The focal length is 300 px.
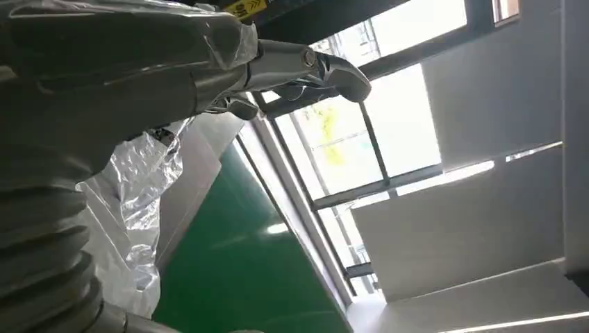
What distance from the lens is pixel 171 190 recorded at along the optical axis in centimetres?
43.5
